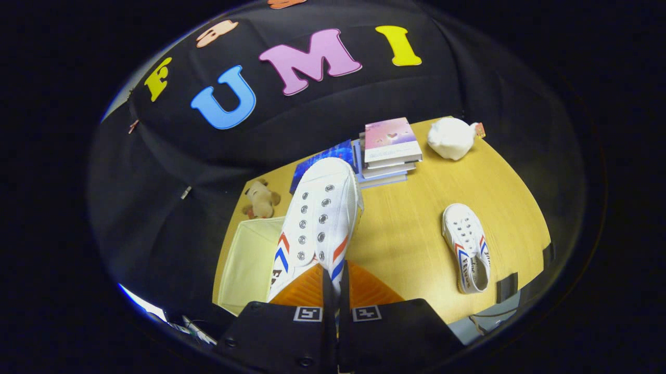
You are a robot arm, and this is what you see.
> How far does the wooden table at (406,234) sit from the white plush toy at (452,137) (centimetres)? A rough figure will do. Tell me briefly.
Estimated: 34 centimetres.
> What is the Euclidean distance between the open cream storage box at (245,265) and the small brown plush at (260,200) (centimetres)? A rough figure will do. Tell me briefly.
Just about 33 centimetres.
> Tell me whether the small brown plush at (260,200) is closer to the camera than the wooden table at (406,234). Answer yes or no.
no
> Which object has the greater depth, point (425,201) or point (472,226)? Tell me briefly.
Point (425,201), it's more distant.
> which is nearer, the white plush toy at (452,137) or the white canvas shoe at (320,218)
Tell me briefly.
I'd say the white canvas shoe.
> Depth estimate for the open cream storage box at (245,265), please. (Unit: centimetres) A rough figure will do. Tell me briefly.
It's 35 centimetres away.
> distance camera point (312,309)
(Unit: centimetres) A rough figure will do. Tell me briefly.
7 centimetres or so.
